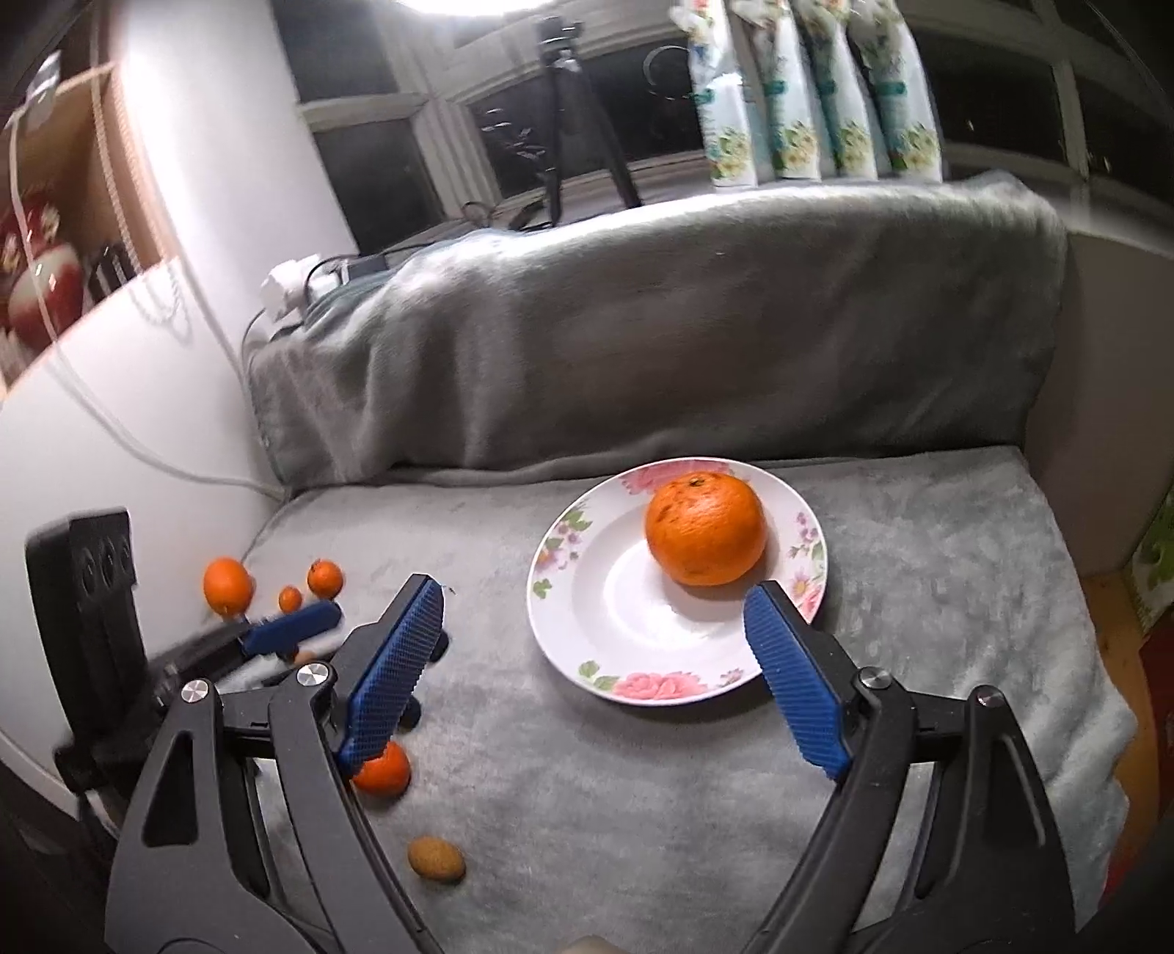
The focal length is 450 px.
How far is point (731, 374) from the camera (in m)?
0.30
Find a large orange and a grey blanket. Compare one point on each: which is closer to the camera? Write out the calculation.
Large orange: pixel (706, 530), depth: about 23.2 cm
Grey blanket: pixel (954, 588), depth: about 19.5 cm
Depths: 19.5 < 23.2
Answer: grey blanket
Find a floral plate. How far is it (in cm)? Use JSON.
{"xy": [588, 610], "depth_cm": 26.8}
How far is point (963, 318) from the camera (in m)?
0.21
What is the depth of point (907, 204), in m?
0.19
